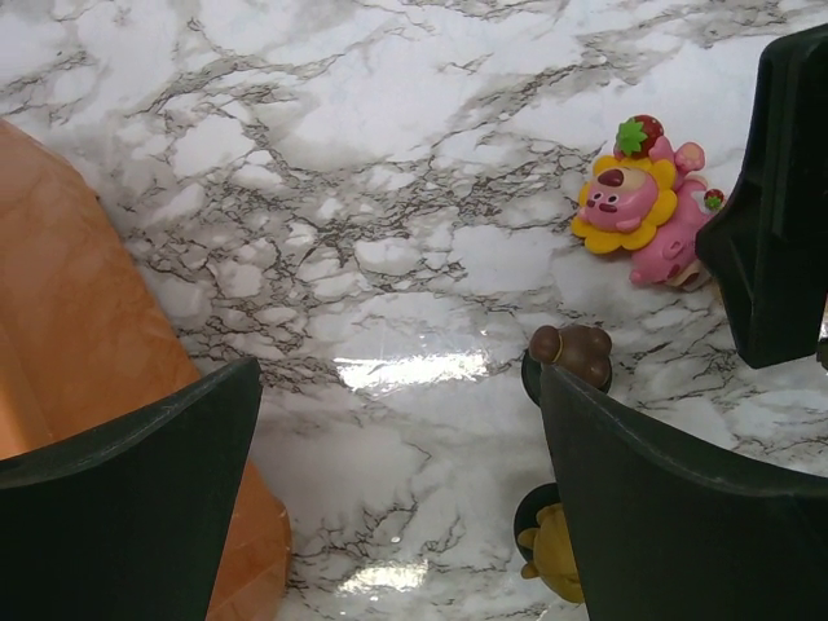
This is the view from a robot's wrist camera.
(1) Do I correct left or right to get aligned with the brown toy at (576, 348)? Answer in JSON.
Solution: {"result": "right"}
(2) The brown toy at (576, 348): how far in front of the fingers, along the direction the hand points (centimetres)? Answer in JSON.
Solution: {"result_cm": 5.0}
